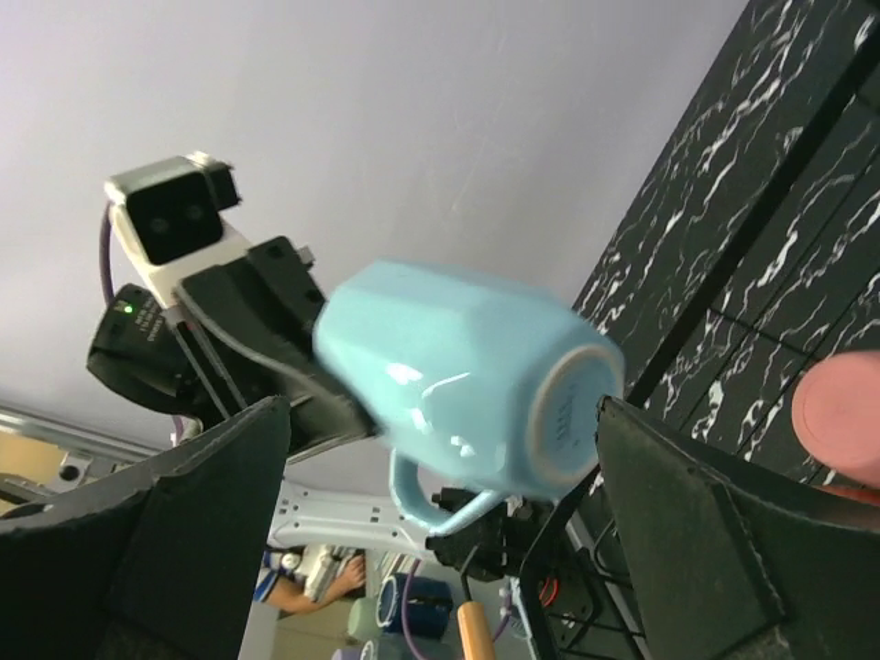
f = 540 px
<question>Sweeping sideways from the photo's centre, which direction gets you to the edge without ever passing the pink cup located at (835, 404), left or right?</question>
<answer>Left.</answer>
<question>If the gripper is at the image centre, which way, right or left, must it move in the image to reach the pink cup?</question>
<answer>Right.</answer>
